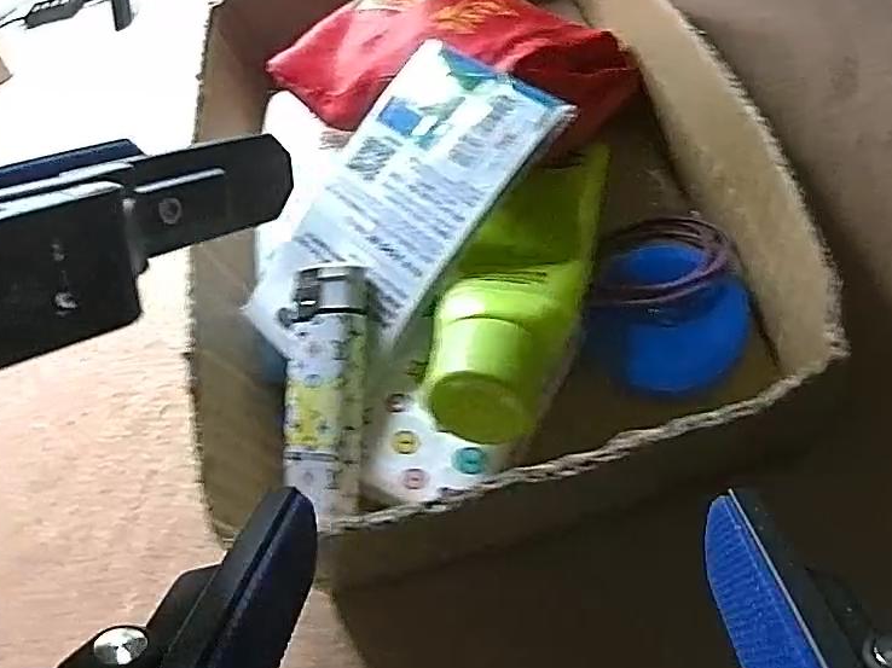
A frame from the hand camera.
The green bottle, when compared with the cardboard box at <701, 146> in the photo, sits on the left.
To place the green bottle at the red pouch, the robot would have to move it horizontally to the left in the image.
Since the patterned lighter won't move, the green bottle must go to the left in the image to meet it.
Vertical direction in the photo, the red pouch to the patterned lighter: down.
